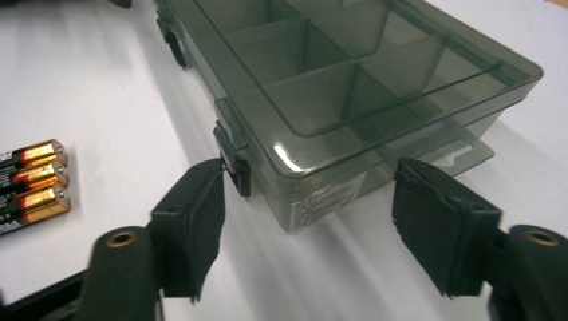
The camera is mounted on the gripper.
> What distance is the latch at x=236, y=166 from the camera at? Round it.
5 inches
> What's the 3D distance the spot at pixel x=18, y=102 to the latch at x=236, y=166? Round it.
7 inches
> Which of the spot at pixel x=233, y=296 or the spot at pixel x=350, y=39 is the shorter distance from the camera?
the spot at pixel x=233, y=296
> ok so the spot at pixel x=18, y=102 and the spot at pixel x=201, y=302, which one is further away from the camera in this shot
the spot at pixel x=18, y=102
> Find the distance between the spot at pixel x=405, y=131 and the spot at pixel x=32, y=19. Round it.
12 inches
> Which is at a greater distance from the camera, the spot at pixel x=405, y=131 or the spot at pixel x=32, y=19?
the spot at pixel x=32, y=19
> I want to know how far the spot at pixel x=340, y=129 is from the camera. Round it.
4 inches
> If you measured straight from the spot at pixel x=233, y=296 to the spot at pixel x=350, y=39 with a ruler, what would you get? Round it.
7 inches
